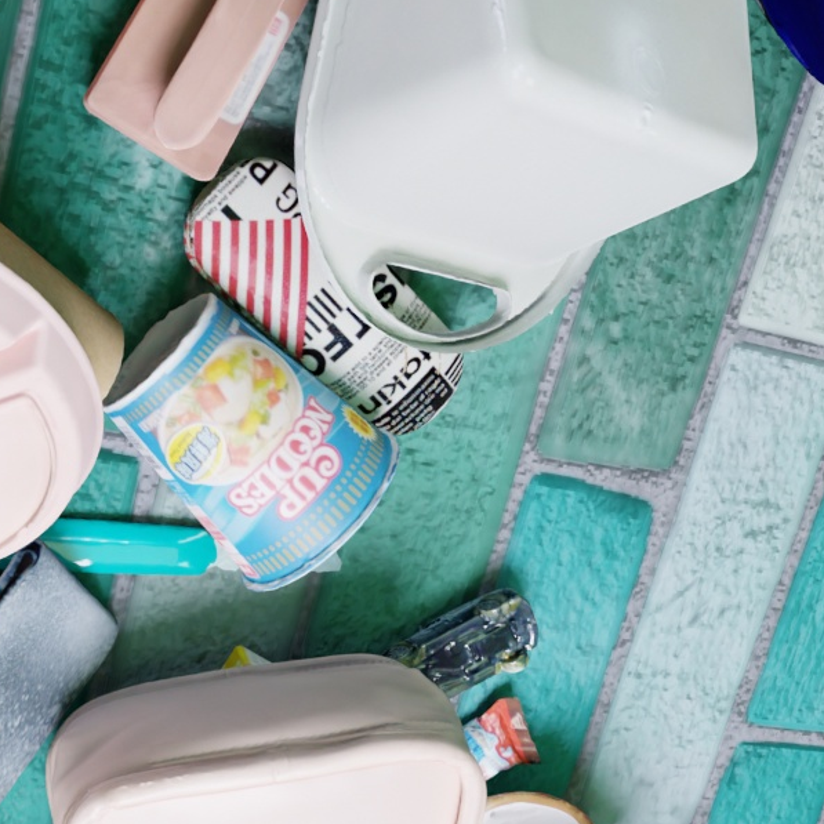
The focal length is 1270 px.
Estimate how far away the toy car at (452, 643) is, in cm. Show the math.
Endpoints: (391, 658), (528, 601)
Actual span ≈ 7.8 cm
Apparent span = √((528 - 391)² + (658 - 601)²) = 148 px
Distance from the camera = focal length · actual span / apparent span = 1270 · 7.8 / 148 = 66.9 cm
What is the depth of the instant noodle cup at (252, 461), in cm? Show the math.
Endpoints: (132, 350), (352, 537)
Actual span ≈ 13.0 cm
Apparent span = √((352 - 132)² + (537 - 350)²) = 289 px
Distance from the camera = focal length · actual span / apparent span = 1270 · 13.0 / 289 = 57.1 cm
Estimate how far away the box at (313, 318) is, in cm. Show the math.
Endpoints: (206, 185), (437, 415)
Actual span ≈ 15.1 cm
Apparent span = √((437 - 206)² + (415 - 185)²) = 326 px
Distance from the camera = focal length · actual span / apparent span = 1270 · 15.1 / 326 = 58.8 cm
